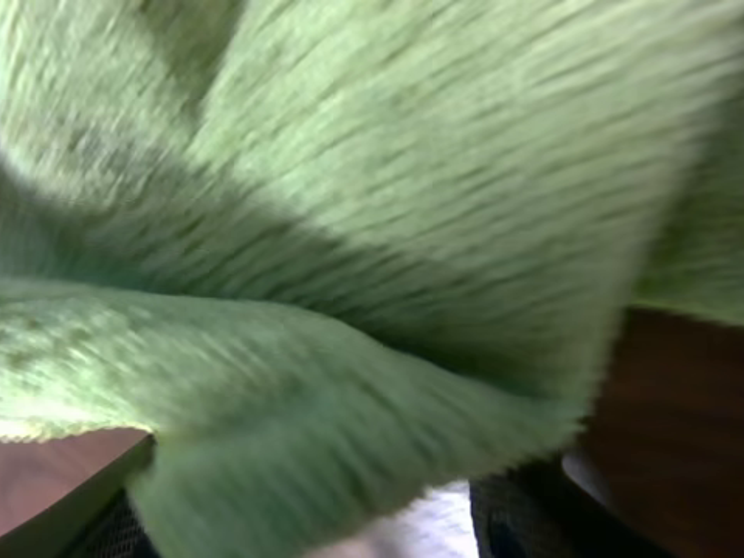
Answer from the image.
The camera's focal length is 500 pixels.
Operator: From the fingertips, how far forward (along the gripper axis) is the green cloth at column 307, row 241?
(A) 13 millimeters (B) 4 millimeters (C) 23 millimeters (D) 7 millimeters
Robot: (C)
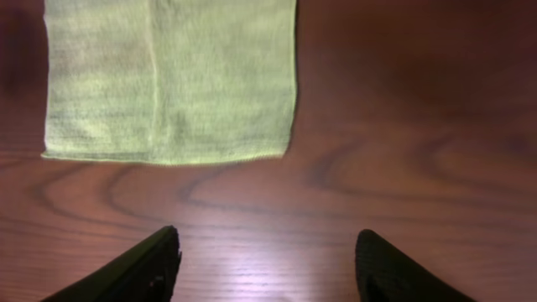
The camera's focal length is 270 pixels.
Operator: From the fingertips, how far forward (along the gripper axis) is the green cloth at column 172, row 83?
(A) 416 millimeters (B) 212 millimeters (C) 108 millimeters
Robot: (B)
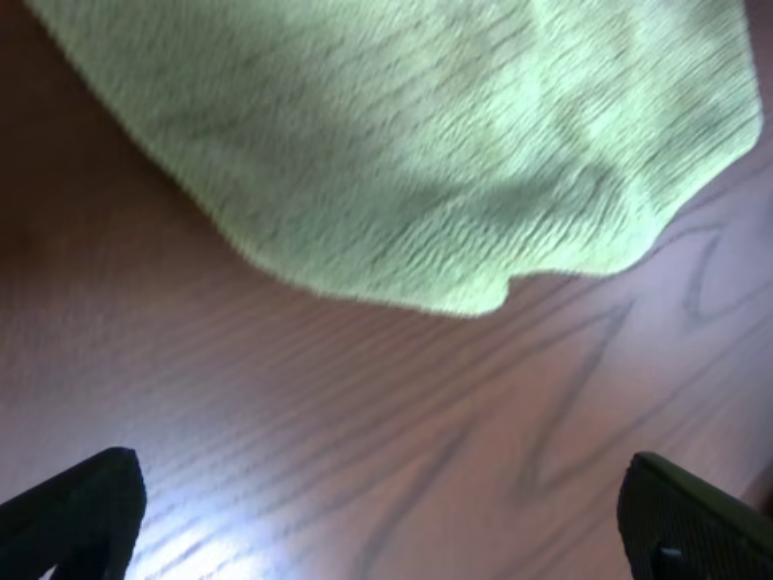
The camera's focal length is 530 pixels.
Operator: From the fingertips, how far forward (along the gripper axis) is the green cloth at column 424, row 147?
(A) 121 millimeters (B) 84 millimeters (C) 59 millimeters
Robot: (A)
